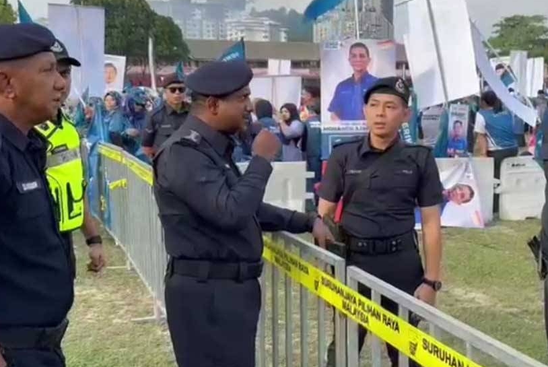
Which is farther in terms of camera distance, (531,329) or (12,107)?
(531,329)

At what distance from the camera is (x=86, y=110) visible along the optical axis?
37.8 ft

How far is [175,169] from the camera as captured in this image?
9.24 ft

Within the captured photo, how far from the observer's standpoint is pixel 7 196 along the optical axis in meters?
2.22

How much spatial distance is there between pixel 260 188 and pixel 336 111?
6.89 metres

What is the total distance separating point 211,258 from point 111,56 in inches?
616

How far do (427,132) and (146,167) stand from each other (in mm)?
6960

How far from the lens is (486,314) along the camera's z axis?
19.8ft

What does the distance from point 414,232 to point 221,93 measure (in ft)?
4.66

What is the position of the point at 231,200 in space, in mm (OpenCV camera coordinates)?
(-152, 61, 2724)

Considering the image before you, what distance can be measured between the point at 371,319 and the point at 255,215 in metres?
0.79

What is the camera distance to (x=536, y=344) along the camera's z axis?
17.4 ft

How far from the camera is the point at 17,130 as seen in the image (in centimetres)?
236

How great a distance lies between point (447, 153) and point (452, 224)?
1.17m

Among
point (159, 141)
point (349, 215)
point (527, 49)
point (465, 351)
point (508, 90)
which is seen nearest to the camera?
point (465, 351)

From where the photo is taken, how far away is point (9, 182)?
2.21 m

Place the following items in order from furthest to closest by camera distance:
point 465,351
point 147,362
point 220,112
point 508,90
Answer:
point 508,90 > point 147,362 > point 220,112 > point 465,351

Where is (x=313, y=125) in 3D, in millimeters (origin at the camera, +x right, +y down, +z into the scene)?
(570, -838, 10882)

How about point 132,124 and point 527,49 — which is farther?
point 527,49

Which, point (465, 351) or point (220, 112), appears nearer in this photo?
point (465, 351)

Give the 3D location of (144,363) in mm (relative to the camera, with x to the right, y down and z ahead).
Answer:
(-880, 1221, 5165)

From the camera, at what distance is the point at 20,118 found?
2390 millimetres

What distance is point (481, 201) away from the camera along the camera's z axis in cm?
984
